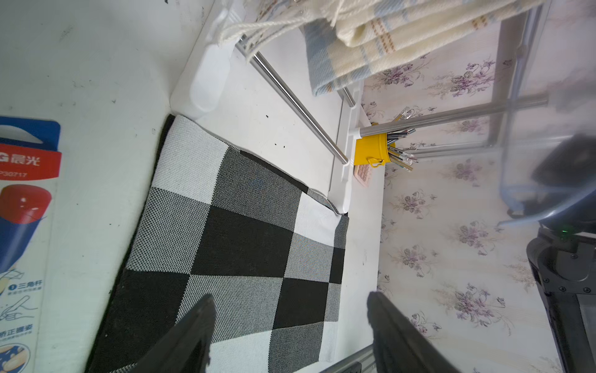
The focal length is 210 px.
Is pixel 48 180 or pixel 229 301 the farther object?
pixel 229 301

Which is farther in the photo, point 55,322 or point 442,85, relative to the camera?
point 442,85

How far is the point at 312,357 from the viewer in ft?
1.37

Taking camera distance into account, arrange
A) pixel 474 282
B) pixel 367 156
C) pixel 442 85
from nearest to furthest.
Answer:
pixel 367 156, pixel 442 85, pixel 474 282

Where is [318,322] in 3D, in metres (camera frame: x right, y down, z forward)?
(0.050, 0.270, 0.433)

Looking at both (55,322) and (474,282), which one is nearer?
(55,322)

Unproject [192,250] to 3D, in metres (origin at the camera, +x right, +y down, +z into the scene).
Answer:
(-0.115, 0.070, 0.234)

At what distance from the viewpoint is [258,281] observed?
1.016ft

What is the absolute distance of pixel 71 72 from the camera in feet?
0.55

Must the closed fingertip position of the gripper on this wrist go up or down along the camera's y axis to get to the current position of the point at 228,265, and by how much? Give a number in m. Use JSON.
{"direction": "down", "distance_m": 0.048}

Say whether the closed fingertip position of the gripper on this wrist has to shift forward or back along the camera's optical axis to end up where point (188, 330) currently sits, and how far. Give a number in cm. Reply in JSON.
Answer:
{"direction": "back", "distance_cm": 2.3}

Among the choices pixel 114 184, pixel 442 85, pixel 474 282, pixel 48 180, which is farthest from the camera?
pixel 474 282

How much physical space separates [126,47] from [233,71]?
124 mm

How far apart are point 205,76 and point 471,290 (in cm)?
95.9

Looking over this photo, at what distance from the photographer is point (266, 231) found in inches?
12.78

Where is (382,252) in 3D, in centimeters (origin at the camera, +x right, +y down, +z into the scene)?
(37.9, 27.8, 89.9)

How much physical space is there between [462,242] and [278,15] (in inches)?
36.01

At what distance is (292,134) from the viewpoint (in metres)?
0.40

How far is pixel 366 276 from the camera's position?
703 mm

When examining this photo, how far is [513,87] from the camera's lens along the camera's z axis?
542 mm

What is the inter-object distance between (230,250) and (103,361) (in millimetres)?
136

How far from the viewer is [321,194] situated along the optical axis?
453 mm

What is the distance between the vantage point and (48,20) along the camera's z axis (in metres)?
0.16

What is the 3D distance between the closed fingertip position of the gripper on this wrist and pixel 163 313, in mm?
188

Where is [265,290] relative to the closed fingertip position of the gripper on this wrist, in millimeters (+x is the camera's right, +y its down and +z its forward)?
(-44, 103, 225)

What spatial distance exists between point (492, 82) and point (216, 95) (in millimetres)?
760

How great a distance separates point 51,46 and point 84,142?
0.229 feet
